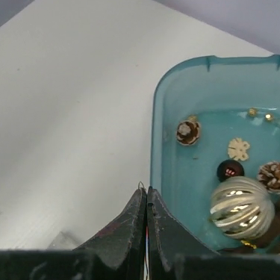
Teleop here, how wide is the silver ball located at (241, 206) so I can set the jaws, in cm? Around 7.1 cm, I'd say.
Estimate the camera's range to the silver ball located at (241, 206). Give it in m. Approximately 0.326 m.
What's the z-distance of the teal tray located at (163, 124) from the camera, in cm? It's about 37.4 cm away.
